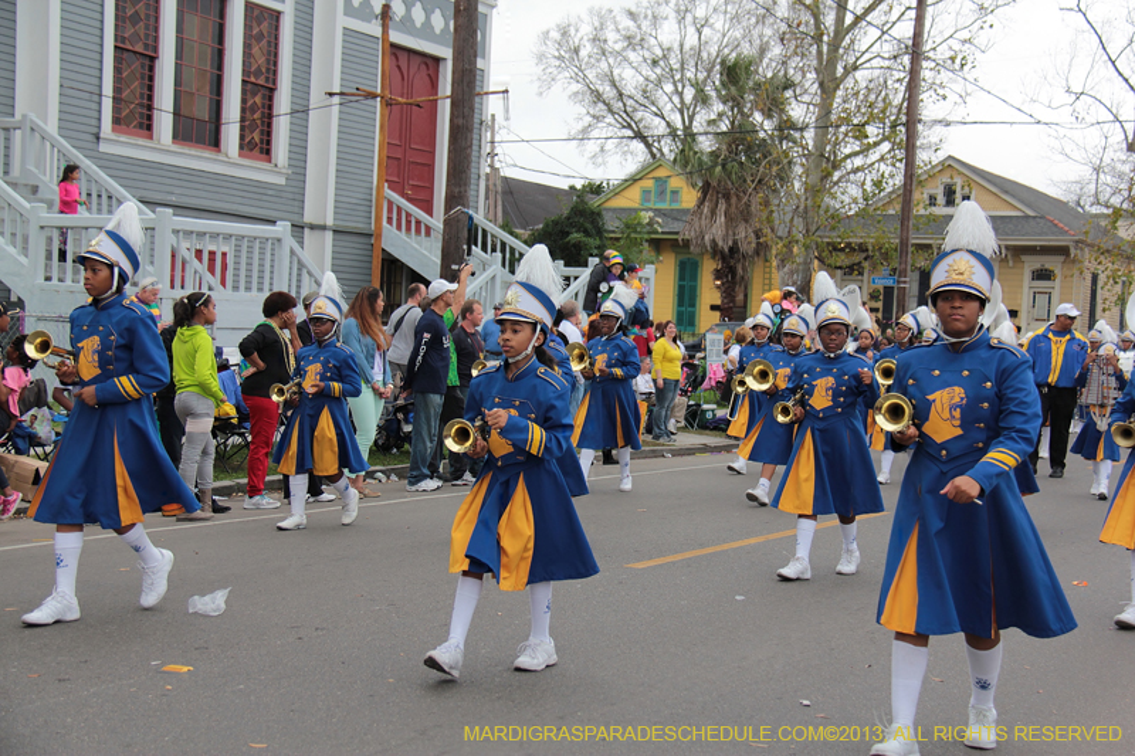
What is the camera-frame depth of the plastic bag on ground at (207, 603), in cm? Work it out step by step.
Opposite edges: (188, 604), (228, 594)
Actual span across the line of sight ≈ 24.4 cm
Span in pixels = √((228 − 188)² + (604 − 594)²) = 41 px
Focal length ≈ 1060 px
Depth = focal length × actual span / span in pixels = 1060 × 24.4 / 41 = 630.8 cm
